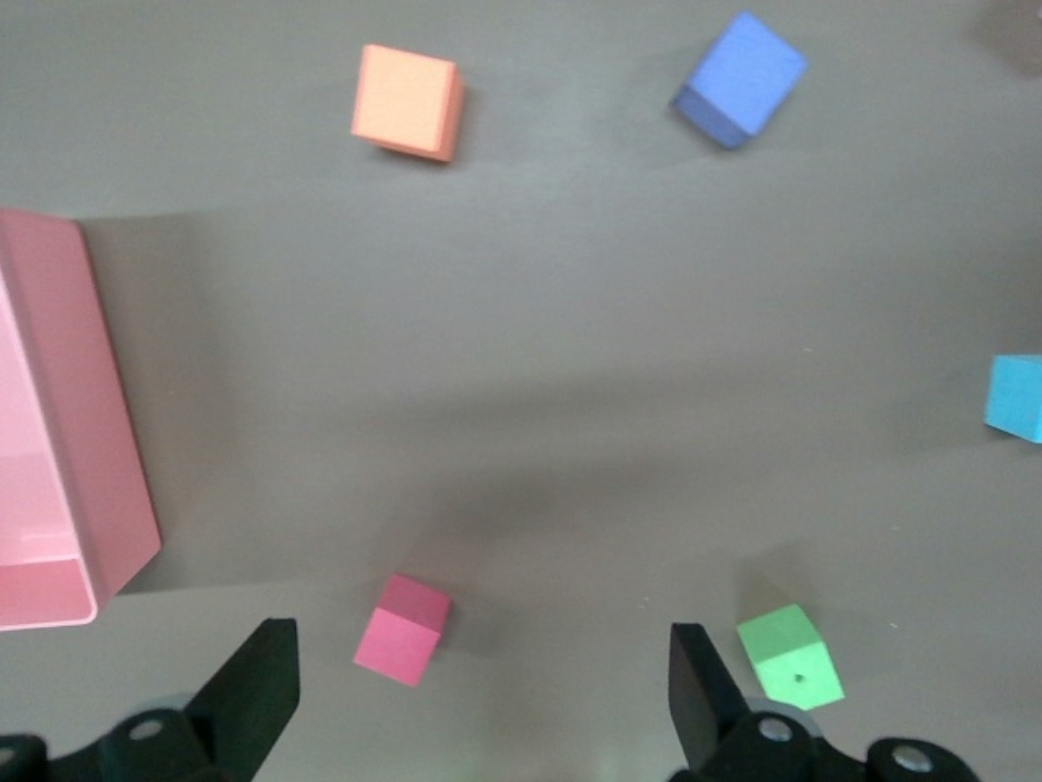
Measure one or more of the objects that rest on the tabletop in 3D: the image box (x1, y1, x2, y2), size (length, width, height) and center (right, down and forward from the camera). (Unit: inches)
- light blue cube: [671, 11, 808, 148], [2.7, 2.4, 2.4], [6.0, -8.6, 18.0] in
- orange cube: [352, 44, 464, 161], [2.7, 2.5, 2.5], [-3.1, -8.1, 18.3] in
- pink cube: [353, 573, 451, 686], [2.6, 2.3, 2.4], [-4.0, 8.1, 21.8] in

